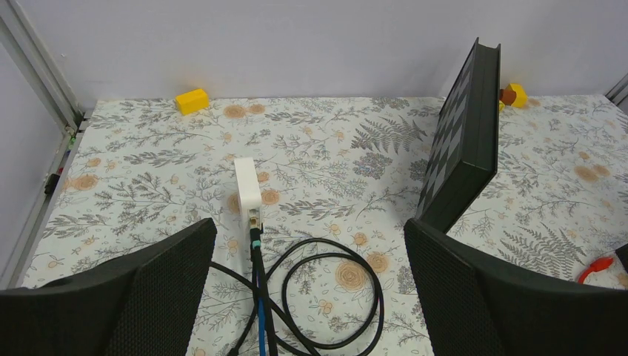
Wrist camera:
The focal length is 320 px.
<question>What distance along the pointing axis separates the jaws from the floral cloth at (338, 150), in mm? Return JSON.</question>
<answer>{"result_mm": 308}</answer>
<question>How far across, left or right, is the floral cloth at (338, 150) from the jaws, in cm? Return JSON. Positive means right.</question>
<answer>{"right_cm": 4.1}</answer>
